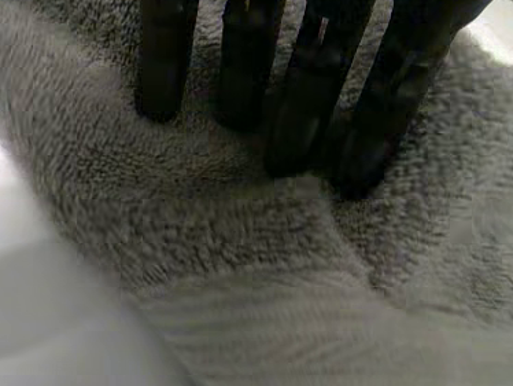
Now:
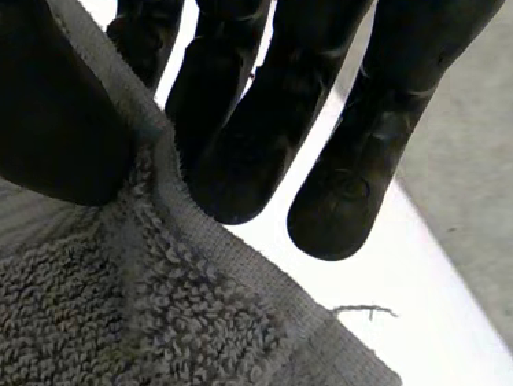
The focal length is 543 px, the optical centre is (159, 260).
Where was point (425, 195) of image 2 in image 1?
out of view
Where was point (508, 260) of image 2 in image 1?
out of view
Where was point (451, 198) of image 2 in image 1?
out of view
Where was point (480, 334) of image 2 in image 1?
out of view
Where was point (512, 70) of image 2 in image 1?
out of view
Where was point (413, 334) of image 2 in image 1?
out of view
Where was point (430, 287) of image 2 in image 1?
out of view
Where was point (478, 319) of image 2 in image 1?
out of view
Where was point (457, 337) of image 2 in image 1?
out of view
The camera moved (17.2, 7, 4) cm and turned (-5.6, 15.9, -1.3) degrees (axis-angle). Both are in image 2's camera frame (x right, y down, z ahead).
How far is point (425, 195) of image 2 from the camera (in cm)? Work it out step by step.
Match in image 1: out of view, so can't triangulate
Estimated depth ≈ 55.2 cm
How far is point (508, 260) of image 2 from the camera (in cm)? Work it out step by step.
Match in image 1: out of view, so can't triangulate
Estimated depth ≈ 52.1 cm
